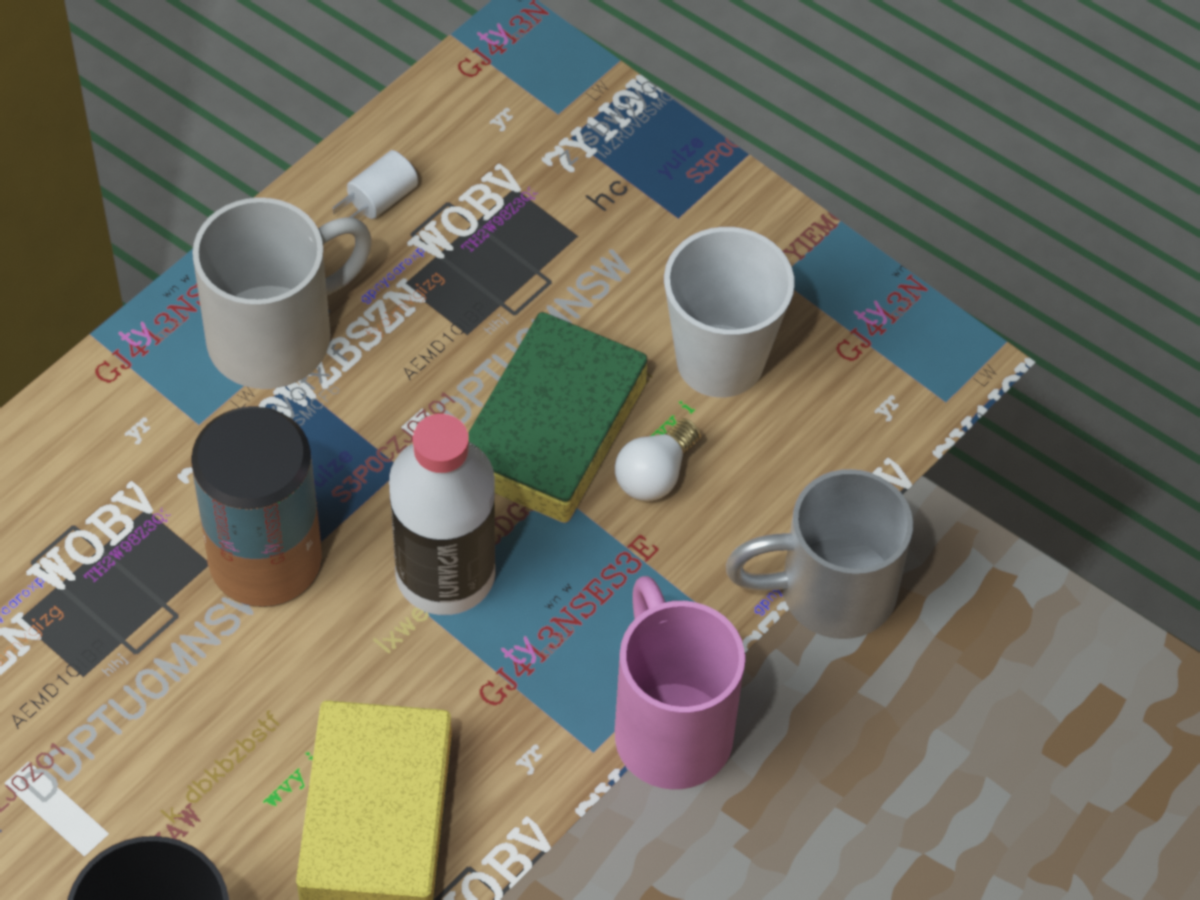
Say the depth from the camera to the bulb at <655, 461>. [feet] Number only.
5.9
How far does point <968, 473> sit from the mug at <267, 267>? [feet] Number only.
2.9
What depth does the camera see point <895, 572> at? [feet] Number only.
5.7
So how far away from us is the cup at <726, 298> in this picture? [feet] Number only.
6.1
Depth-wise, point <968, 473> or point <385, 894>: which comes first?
point <385, 894>
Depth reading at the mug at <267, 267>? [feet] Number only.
6.2
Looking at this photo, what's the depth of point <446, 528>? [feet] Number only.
5.6
